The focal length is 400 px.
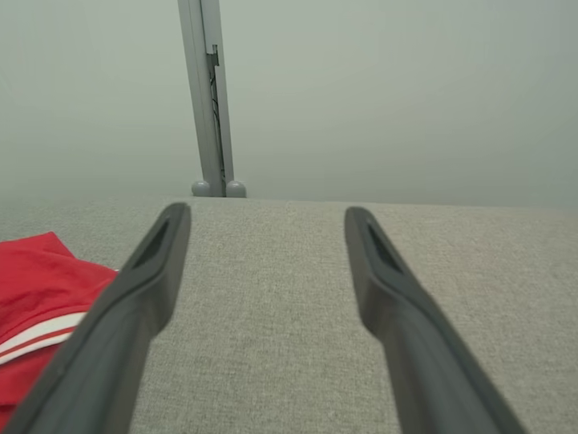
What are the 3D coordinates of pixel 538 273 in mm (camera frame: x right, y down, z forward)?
(218, 49, 353)

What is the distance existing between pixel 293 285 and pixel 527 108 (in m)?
0.547

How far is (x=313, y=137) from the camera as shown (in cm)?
70.7

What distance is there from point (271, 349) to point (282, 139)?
499mm

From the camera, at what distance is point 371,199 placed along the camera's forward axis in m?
0.760

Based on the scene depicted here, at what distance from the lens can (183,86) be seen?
67.5 centimetres

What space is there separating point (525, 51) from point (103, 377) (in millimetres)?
717

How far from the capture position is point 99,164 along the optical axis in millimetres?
775

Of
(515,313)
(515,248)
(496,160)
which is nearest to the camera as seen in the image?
(515,313)

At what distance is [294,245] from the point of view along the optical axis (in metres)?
0.383

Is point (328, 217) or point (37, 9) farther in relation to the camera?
point (37, 9)

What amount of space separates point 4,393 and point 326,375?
189mm

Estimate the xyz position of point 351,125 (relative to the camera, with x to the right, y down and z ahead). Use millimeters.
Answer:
(109, -162, 687)

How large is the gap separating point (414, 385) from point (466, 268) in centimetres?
32.1

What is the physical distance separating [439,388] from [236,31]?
2.155 feet

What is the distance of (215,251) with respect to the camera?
373 millimetres

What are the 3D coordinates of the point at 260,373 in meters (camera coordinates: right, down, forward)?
(-0.019, 0.101, 0.260)

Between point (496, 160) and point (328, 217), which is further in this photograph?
point (496, 160)

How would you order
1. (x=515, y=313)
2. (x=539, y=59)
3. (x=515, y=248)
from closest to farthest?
(x=515, y=313) < (x=515, y=248) < (x=539, y=59)

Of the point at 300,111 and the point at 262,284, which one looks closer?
the point at 262,284

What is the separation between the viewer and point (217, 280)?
33.6cm

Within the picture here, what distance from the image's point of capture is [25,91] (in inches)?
27.71

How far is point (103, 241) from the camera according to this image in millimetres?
391
